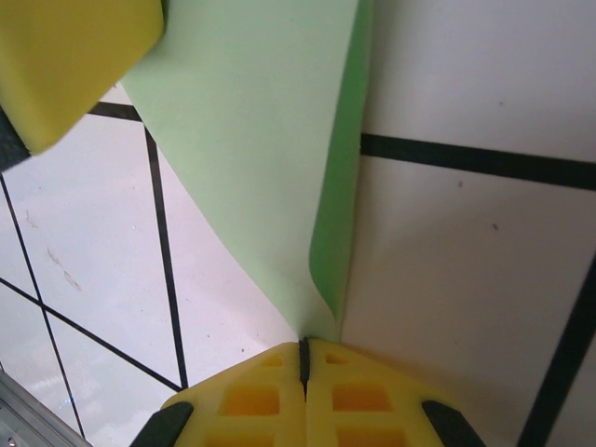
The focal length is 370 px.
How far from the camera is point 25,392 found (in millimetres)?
255

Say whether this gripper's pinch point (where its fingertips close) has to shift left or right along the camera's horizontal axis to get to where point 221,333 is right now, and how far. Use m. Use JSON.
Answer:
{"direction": "left", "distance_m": 0.025}

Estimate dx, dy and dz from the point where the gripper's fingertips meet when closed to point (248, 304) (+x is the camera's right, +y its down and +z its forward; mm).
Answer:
(-16, -13, 7)

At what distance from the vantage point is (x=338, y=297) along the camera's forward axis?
8.2 centimetres

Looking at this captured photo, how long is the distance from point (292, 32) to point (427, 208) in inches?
1.55

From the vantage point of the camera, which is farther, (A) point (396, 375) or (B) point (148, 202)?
(B) point (148, 202)

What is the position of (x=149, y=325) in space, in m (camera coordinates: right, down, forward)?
(-0.053, 0.035, 0.132)

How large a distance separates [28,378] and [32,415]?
0.05 meters

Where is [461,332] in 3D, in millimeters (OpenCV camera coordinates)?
(32, 20, 71)

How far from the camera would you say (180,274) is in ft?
0.37

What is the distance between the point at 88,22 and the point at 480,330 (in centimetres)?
8.9

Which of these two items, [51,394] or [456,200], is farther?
[51,394]

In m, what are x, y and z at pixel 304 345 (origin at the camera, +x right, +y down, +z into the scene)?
(0.001, 0.028, 0.085)

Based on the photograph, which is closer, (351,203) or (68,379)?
(351,203)

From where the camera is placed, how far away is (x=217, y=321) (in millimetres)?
110

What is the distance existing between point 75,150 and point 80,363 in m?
0.12

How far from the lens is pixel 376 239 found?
7.3 cm

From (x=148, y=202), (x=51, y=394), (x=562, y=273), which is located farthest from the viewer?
(x=51, y=394)

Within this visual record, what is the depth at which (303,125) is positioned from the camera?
0.231ft

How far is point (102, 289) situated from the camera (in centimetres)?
14.1

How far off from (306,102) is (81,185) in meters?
0.09

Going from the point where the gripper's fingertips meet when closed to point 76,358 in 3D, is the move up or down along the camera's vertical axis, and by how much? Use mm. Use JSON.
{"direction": "down", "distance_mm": 31}

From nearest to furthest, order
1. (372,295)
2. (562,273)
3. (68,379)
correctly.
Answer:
(562,273)
(372,295)
(68,379)

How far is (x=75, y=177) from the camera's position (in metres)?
0.12

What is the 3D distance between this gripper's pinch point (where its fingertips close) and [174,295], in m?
0.05

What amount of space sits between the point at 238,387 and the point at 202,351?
2.13 inches

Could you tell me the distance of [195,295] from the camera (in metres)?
0.11
